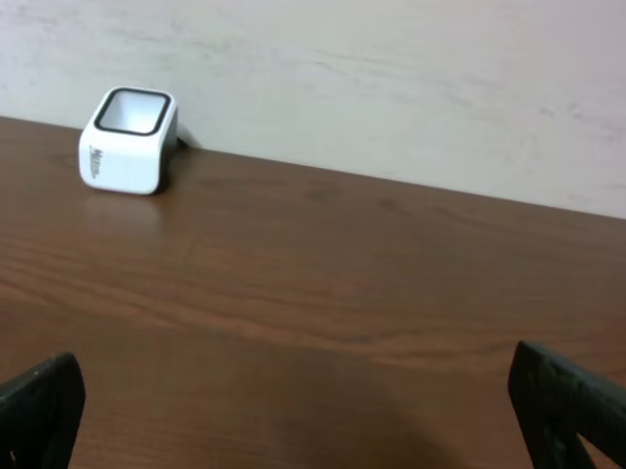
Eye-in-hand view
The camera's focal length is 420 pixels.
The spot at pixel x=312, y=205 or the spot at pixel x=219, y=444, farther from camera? The spot at pixel x=312, y=205
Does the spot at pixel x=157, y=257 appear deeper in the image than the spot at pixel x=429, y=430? Yes
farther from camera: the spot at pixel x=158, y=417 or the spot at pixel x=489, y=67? The spot at pixel x=489, y=67
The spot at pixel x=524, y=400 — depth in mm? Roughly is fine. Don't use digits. Ninety-five millimetres
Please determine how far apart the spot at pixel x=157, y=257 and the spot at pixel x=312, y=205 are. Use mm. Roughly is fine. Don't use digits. Two hundred five millimetres
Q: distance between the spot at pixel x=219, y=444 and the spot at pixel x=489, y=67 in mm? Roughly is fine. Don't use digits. Five hundred twenty-four millimetres
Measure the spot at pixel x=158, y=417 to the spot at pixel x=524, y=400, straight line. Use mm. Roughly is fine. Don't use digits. Two hundred twenty-five millimetres
